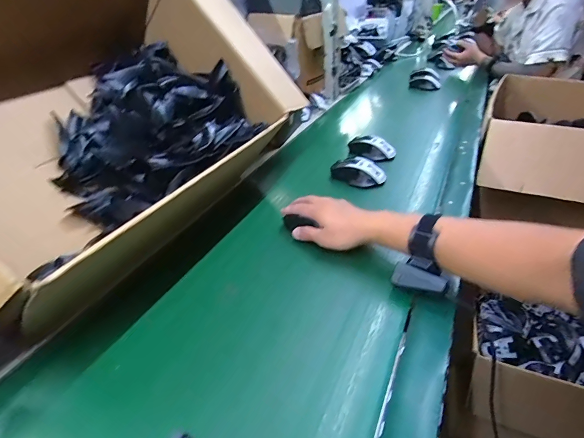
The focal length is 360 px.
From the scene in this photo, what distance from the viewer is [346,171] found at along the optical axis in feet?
2.38

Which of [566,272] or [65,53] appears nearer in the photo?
[566,272]

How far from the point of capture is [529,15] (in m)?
1.22

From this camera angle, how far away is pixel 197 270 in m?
0.61

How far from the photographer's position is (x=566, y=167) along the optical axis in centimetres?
79.4

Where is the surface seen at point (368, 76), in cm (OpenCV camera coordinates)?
(32.3, -59.8, 148.9)

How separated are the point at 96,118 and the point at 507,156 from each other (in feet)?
2.93

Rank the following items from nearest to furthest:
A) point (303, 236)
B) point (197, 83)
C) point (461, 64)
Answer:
point (303, 236)
point (197, 83)
point (461, 64)

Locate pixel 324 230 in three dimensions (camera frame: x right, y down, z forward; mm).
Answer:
(50, 17, 537)

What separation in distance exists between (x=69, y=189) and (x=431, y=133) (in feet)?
4.19

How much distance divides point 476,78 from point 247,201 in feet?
3.96

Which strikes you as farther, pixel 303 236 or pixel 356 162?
pixel 356 162

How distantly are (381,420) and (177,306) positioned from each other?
14.34 inches

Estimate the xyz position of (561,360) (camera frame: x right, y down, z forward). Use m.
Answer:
(0.624, 0.328, 0.787)

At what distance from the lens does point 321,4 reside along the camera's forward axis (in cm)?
111.6

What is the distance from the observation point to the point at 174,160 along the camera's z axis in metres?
0.61

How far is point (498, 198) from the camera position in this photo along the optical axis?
821mm

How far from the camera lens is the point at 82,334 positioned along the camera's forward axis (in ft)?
2.29

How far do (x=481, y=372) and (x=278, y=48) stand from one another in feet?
3.37

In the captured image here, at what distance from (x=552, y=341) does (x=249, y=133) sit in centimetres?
85.0

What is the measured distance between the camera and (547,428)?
0.74m

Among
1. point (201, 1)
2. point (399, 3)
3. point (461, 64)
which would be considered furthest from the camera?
point (399, 3)

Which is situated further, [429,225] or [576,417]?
[576,417]
